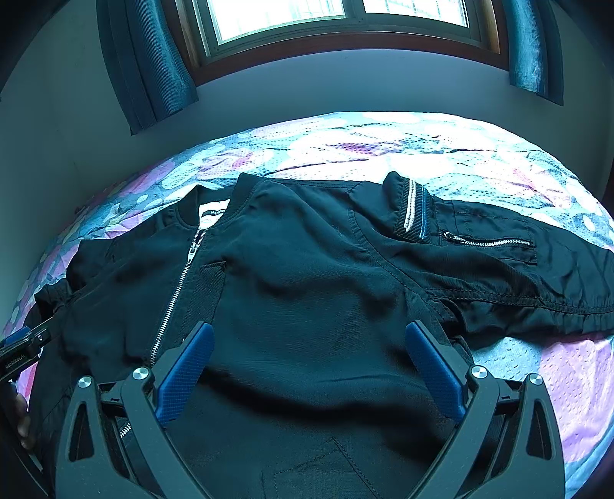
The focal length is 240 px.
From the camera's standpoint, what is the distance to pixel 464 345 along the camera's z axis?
0.13m

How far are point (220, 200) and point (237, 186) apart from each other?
0.113 ft

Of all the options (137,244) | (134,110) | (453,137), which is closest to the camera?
(137,244)

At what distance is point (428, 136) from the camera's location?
374mm

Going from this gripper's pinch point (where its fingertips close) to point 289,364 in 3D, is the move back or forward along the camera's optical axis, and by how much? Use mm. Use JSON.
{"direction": "forward", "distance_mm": 24}

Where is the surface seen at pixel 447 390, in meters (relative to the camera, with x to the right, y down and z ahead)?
(0.050, 0.048, 0.066)

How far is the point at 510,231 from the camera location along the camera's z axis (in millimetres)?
196

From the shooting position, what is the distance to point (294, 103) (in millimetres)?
654

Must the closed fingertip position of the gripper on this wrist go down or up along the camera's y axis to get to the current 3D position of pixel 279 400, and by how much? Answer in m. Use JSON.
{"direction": "down", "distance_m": 0.051}

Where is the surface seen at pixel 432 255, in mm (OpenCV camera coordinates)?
(100, -4, 176)

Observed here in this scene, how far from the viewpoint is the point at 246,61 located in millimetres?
549

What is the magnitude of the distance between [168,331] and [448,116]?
28.97 inches

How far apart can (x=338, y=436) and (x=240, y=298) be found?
14.1 cm

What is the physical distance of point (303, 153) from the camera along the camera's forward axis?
394 millimetres

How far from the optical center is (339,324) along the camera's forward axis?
16.9cm

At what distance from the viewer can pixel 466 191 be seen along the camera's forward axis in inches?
10.19

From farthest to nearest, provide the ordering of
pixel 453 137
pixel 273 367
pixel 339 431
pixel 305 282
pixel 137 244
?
1. pixel 453 137
2. pixel 137 244
3. pixel 305 282
4. pixel 273 367
5. pixel 339 431

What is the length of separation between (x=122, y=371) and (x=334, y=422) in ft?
0.69

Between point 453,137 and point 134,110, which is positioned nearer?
point 453,137

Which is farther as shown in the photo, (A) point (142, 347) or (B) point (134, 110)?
(B) point (134, 110)

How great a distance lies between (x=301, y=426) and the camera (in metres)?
0.12

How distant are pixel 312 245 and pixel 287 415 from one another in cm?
15.2

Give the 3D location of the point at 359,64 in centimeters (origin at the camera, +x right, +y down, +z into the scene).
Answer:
(15.5, -62.1, 55.4)

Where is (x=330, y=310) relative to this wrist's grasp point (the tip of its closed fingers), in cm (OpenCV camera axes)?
(1.4, 0.2, 4.8)

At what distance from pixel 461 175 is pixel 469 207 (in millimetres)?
88

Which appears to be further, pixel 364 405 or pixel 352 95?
pixel 352 95

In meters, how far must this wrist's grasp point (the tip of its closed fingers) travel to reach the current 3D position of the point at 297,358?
0.04
